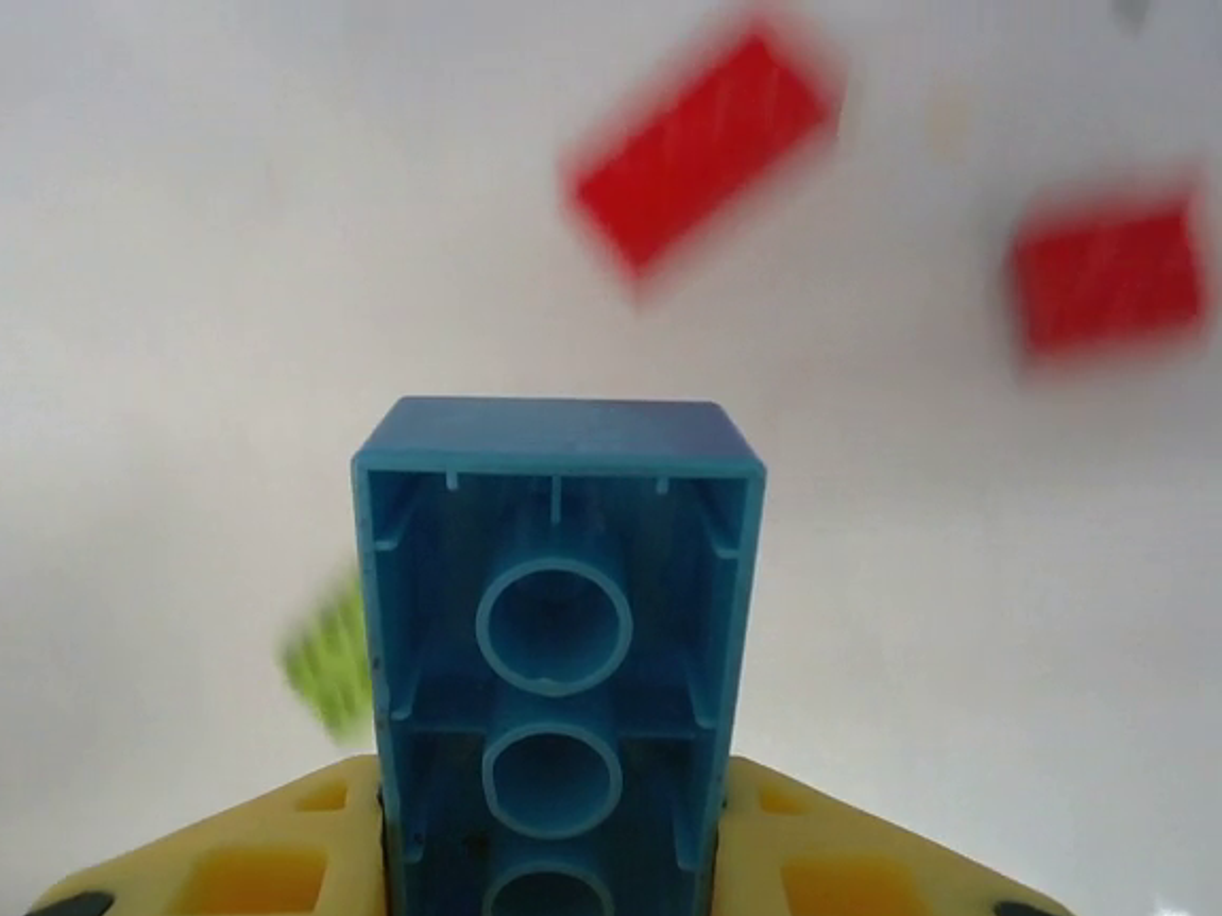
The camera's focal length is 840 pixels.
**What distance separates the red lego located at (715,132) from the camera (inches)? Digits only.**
7.8

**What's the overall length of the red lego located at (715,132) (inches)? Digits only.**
2.4

